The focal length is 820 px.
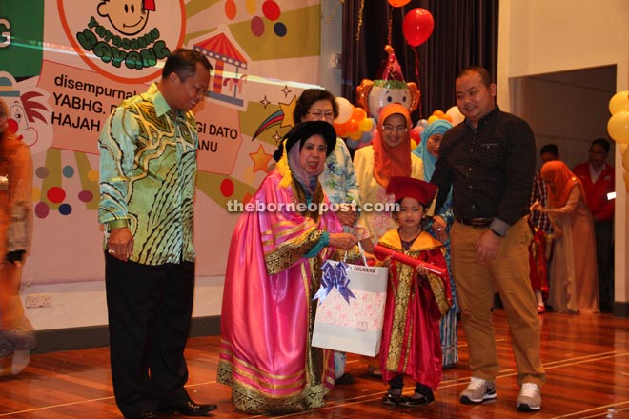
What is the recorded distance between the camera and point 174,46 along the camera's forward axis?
6.11 m

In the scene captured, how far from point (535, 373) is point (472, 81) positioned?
4.68ft

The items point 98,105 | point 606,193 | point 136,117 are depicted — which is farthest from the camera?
point 606,193

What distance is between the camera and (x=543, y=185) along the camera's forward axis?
8586 millimetres

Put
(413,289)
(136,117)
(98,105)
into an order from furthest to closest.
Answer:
(98,105), (413,289), (136,117)

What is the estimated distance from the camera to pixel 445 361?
500cm

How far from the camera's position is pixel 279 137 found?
22.6 feet

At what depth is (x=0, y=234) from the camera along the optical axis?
4.42 m

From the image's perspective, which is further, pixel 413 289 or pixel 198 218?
pixel 198 218

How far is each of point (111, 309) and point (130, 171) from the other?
0.57 metres

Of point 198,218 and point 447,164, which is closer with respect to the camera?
point 447,164

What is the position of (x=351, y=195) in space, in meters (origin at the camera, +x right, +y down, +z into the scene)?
(0.20, -0.08, 4.57)

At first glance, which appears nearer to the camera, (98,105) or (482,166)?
(482,166)

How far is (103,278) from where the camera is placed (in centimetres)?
573

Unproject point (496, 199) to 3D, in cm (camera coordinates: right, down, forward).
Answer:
(86, -5, 391)

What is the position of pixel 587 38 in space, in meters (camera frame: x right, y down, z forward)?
(2.72, -1.71, 8.21)

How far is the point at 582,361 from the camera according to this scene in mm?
5324

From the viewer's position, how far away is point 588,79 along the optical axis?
394 inches

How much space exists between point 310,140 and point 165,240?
88cm

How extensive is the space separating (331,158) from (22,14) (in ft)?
7.56

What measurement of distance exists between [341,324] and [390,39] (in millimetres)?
4048

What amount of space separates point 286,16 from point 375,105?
136 cm

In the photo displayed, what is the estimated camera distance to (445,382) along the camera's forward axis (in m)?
4.58
